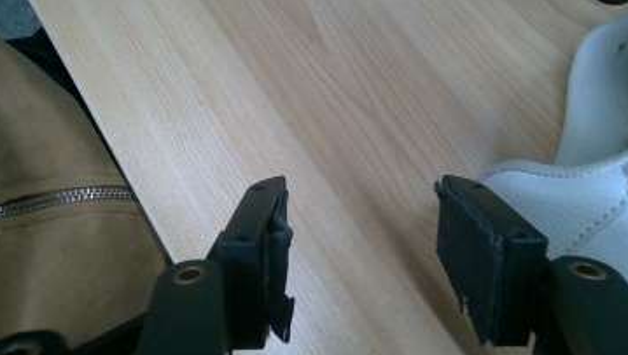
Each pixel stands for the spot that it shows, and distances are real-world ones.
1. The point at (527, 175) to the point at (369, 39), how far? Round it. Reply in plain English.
Roughly 12 cm in a straight line.
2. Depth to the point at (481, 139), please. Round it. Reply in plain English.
The depth is 17 cm.
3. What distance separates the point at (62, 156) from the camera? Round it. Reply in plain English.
21 cm or so.
